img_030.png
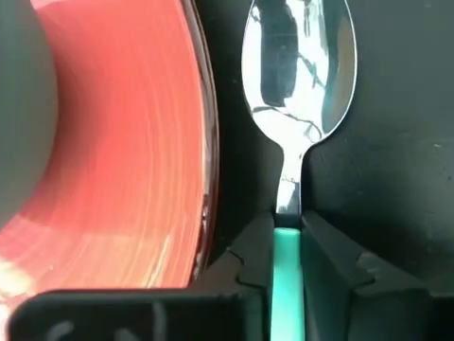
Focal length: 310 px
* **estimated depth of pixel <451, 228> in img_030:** 81 millimetres
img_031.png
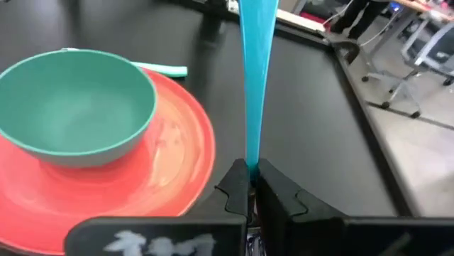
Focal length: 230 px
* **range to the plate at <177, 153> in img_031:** 302 millimetres
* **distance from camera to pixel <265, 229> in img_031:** 81 millimetres
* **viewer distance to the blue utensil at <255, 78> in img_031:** 77 millimetres
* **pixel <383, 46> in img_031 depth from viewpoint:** 2361 millimetres
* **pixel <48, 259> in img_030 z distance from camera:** 136 millimetres
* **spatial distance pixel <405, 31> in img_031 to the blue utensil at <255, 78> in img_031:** 2948 millimetres
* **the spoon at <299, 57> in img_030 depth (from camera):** 96 millimetres
